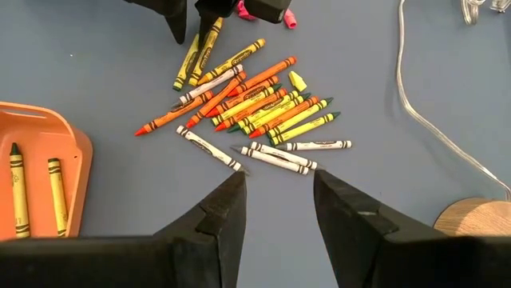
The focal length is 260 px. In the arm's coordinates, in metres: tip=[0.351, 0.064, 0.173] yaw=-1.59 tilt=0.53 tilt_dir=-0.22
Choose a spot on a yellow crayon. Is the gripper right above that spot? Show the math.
Yellow crayon: pixel (190, 57)
Where the gripper would land: (247, 186)
Error right in the image ~ -0.065 m
Error up in the image ~ 0.139 m
Image right, in the arm's axes = (cos(yaw), sin(yaw)) = (cos(-1.59), sin(-1.59)) = (-0.019, -1.000)
Image up, in the arm's axes = (-sin(yaw), cos(yaw)) = (1.000, -0.019)
Move = error right * image right + error up * image up = -0.065 * (-0.019, -1.000) + 0.139 * (1.000, -0.019) = (0.140, 0.062) m
Target = tip + move = (0.351, 0.064) + (0.140, 0.062) = (0.491, 0.126) m
Length of the move = sqrt(0.140**2 + 0.062**2) = 0.153 m
Lined up (within 0.02 m)? 0.153 >= 0.02, so no
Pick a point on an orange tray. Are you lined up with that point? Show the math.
Orange tray: pixel (34, 127)
Where the gripper would land: (247, 186)
Error right in the image ~ -0.208 m
Error up in the image ~ 0.055 m
Image right, in the arm's axes = (cos(yaw), sin(yaw)) = (cos(-1.59), sin(-1.59)) = (-0.019, -1.000)
Image up, in the arm's axes = (-sin(yaw), cos(yaw)) = (1.000, -0.019)
Move = error right * image right + error up * image up = -0.208 * (-0.019, -1.000) + 0.055 * (1.000, -0.019) = (0.059, 0.207) m
Target = tip + move = (0.351, 0.064) + (0.059, 0.207) = (0.410, 0.271) m
Length of the move = sqrt(0.059**2 + 0.207**2) = 0.215 m
Lined up (within 0.02 m)? 0.215 >= 0.02, so no
